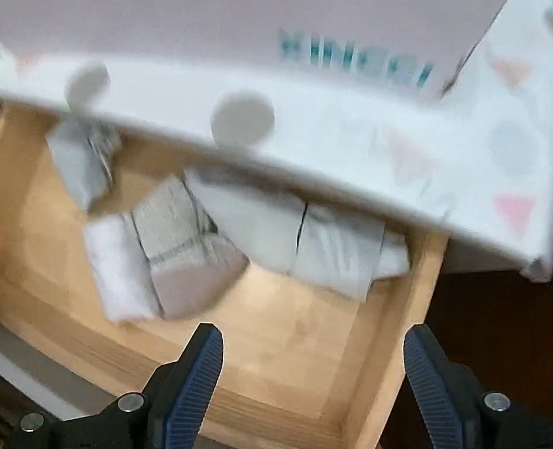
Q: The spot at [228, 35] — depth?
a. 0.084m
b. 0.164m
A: b
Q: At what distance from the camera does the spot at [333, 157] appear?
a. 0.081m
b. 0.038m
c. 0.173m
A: c
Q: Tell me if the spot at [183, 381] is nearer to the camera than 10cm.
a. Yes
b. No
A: a
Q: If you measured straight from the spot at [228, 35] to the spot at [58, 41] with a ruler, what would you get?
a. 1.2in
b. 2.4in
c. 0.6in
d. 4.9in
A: d
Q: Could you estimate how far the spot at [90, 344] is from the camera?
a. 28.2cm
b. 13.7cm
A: a
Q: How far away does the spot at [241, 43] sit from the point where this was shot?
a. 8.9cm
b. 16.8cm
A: b
